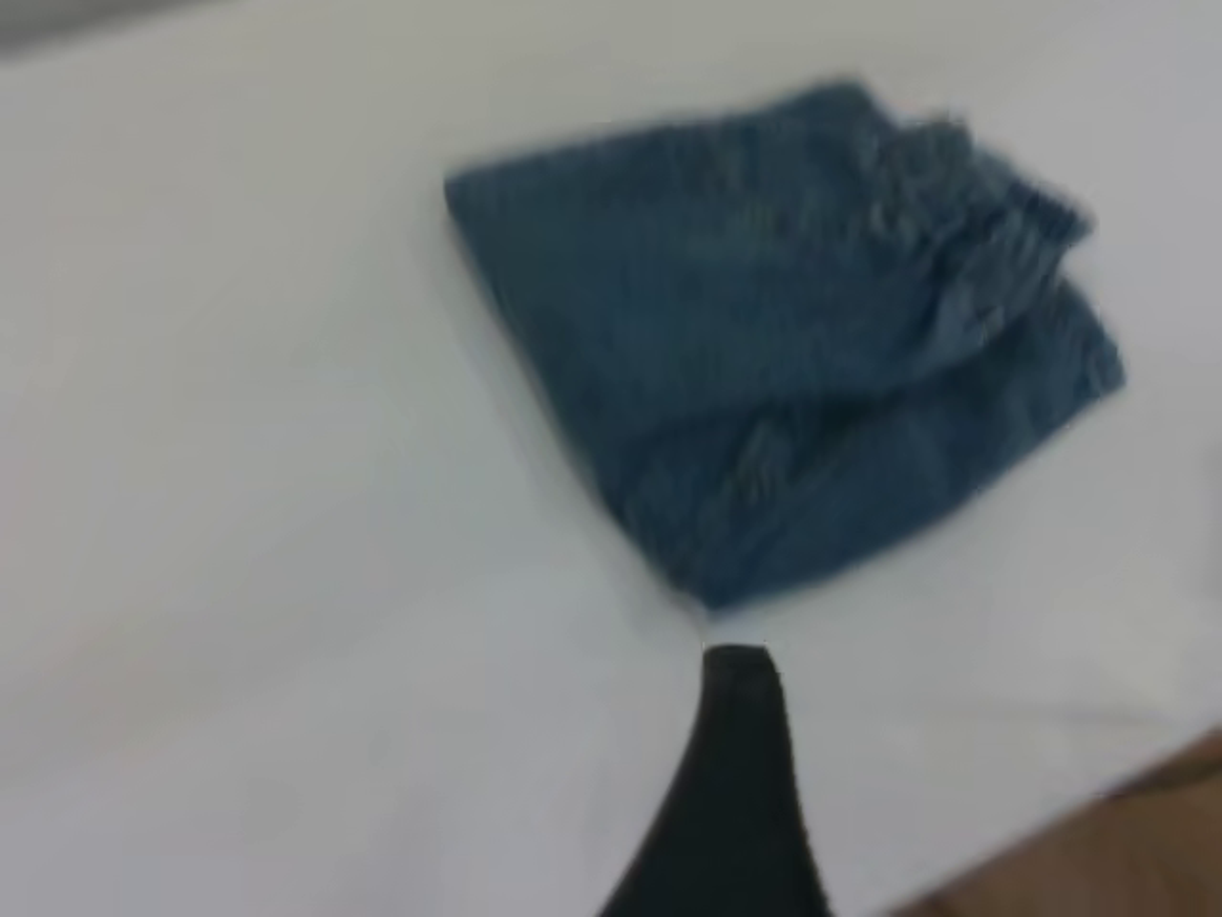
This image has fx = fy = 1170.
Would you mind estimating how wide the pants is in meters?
About 0.246m.

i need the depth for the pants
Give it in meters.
About 0.528m.

